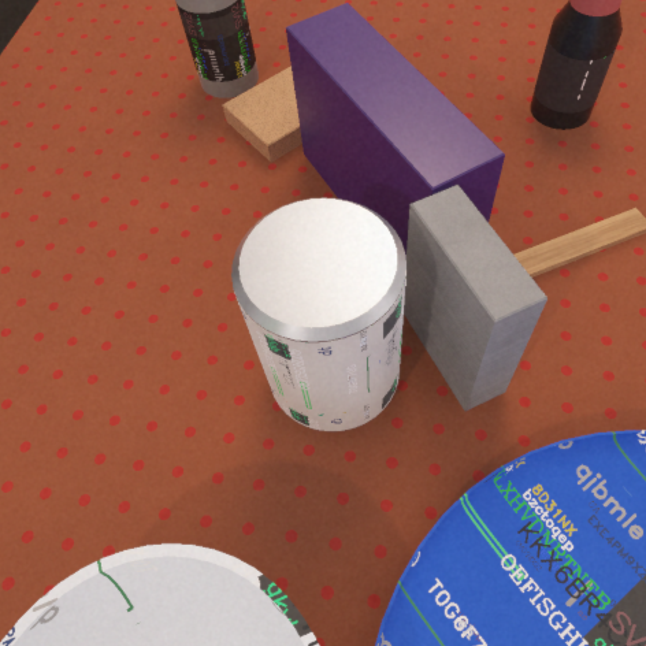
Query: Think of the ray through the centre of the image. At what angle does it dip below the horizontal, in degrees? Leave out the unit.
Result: 59
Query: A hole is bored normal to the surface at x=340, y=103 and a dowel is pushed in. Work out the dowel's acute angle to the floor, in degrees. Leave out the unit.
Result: 0
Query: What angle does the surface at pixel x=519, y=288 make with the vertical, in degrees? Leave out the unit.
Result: 90
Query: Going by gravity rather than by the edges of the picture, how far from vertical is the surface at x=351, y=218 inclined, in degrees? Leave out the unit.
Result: 90
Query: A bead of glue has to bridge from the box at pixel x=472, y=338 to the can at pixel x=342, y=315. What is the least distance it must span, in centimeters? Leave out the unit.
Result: 1.7
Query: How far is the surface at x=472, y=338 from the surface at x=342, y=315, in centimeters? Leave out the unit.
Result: 7.2
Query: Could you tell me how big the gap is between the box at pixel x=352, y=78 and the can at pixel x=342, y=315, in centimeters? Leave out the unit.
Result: 3.2
